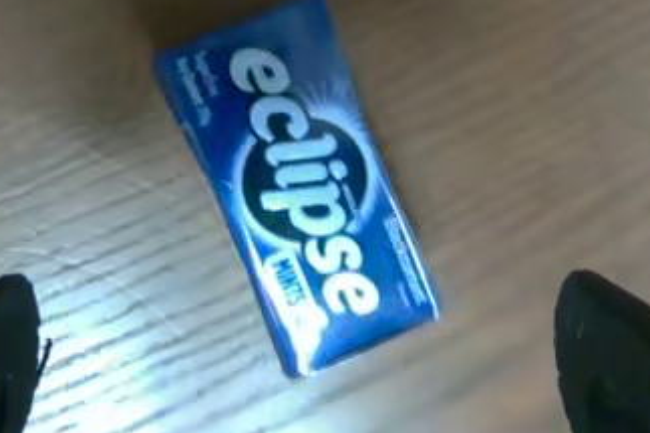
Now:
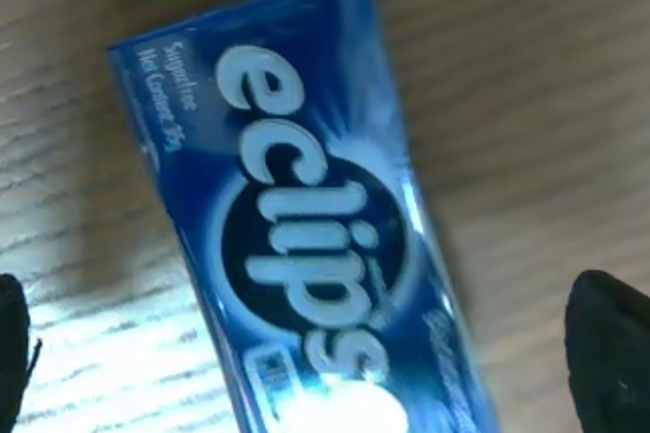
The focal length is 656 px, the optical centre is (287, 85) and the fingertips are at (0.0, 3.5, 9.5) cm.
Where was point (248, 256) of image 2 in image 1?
[261, 192]
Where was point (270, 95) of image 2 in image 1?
[267, 81]
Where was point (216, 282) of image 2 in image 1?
[241, 213]
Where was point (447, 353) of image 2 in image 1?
[400, 244]
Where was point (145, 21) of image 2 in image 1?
[173, 37]
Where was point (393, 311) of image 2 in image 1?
[361, 218]
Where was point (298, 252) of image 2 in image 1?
[295, 186]
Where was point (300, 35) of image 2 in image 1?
[284, 39]
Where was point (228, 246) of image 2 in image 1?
[247, 187]
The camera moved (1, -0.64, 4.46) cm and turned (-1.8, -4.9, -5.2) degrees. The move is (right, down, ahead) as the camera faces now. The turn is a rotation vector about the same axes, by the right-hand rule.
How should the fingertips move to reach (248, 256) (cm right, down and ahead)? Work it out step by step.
Same point in image 1: (261, 192)
Lens distortion: small
Corrected for the turn = (261, 192) rotated by (1.8, 4.9, 5.2) degrees = (308, 171)
Disparity in y = 171 - 256 = -85 px
Pixels from centre = 171 - 85 = 86 px
Depth = (focal length * move down - pixels from centre * move ahead) / disparity = (656 * (-0.64) - 86 * 4.46) / (-85) = (-419.84 - 383.56) / (-85) = -803.4 / (-85) = 9.5 cm
Right of the camera = (x - centre x) * depth / focal length = (248 - 287) * 9.5 / 656 = -0.6 cm
Down from the camera = (y - centre y) * depth / focal length = (256 - 85) * 9.5 / 656 = 2.5 cm
From the fingertips = (right, down, depth) - fingertips = (-0.6, 2.5, 9.5) - (0.0, 3.5, 9.5) = (-0.6, -1.0, 0.0) cm
Between the fingers? yes
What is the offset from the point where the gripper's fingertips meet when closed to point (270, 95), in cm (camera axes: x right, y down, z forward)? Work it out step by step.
Same point in image 1: (267, 81)
Lens distortion: small
Corrected for the turn = (267, 81) rotated by (1.8, 4.9, 5.2) degrees = (324, 61)
Disparity in x = 324 - 270 = 54 px
Pixels from centre = 324 - 287 = 37 px
Depth = (focal length * move right - pixels from centre * move ahead) / disparity = (656 * 1 - 37 * 4.46) / 54 = (656 - 165.02) / 54 = 490.98 / 54 = 9.1 cm
Right of the camera = (x - centre x) * depth / focal length = (270 - 287) * 9.1 / 656 = -0.2 cm
Down from the camera = (y - centre y) * depth / focal length = (95 - 85) * 9.1 / 656 = 0.1 cm
From the fingertips = (right, down, depth) - fingertips = (-0.2, 0.1, 9.1) - (0.0, 3.5, 9.5) = (-0.2, -3.4, -0.4) cm
Between the fingers? no
